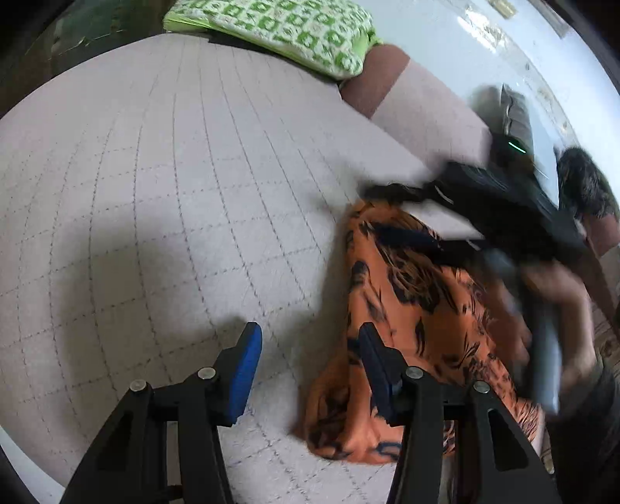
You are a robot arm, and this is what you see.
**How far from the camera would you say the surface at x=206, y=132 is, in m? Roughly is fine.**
0.20 metres.

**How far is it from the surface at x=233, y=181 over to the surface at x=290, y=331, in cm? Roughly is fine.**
13 centimetres.

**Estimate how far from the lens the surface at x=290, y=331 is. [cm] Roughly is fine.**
15 centimetres.

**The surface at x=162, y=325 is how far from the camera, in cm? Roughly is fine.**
12 centimetres.

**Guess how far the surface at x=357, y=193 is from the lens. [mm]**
268 millimetres.

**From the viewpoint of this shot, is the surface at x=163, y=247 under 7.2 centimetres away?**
No.

